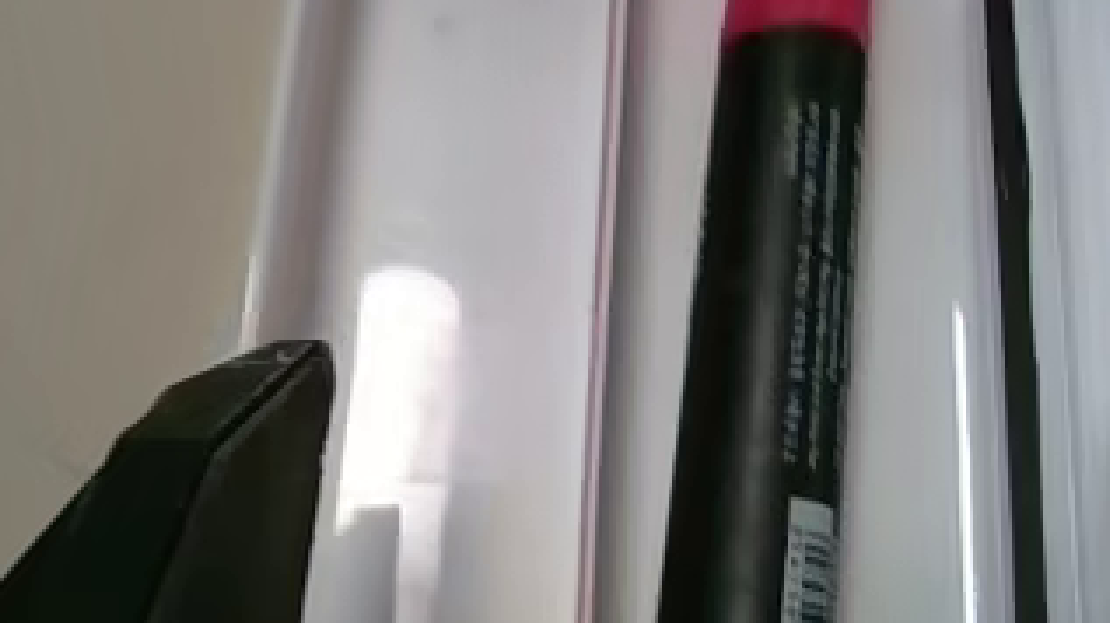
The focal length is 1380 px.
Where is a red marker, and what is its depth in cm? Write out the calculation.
Position in the image: (765, 351)
Edges: (687, 356), (847, 371)
Size in pixels = √((847 - 687)² + (371 - 356)²) = 161 px
Real size ≈ 1.7 cm
Distance from the camera = focal length × real size / size in pixels = 1380 × 1.7 / 161 = 14.6 cm
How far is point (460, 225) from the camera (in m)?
0.163
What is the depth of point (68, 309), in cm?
15.9
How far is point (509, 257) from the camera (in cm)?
16.2
